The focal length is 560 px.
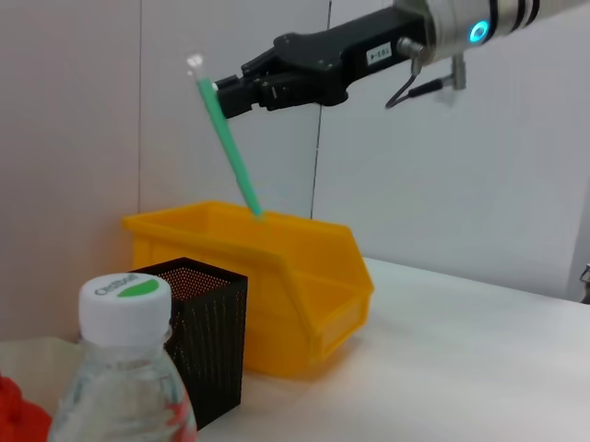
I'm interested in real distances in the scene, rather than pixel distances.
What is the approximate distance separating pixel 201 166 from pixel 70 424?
0.50 m

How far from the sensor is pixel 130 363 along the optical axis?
20.1 centimetres

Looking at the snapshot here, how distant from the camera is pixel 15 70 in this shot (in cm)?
45.3

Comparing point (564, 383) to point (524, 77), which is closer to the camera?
point (564, 383)

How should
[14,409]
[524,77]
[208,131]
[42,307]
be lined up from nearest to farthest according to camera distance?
[14,409], [42,307], [208,131], [524,77]

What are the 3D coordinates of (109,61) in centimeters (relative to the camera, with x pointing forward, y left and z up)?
(53.4, 16.9, 15.3)

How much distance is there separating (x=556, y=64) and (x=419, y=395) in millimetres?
508

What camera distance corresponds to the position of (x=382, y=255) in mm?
916

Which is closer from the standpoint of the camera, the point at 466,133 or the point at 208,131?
the point at 208,131

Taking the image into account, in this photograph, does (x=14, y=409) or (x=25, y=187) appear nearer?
(x=14, y=409)

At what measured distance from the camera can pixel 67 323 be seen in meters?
0.54

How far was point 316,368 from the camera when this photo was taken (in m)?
0.54

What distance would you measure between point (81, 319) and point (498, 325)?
582 millimetres

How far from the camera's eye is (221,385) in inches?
17.14

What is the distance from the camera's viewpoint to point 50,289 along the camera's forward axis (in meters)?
0.52

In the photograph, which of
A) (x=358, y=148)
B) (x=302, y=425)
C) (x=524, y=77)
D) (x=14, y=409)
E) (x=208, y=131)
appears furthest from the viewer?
(x=358, y=148)

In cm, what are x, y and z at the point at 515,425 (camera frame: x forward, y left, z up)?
(46.4, -18.6, -16.6)

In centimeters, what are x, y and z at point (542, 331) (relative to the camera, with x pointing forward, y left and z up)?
(66.7, -29.8, -12.8)

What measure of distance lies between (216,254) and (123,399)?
0.993ft

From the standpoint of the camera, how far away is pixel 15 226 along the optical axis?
47.8 centimetres

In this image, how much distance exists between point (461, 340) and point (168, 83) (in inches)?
16.81

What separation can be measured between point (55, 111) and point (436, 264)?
0.60m

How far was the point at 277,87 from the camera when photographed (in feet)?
1.40
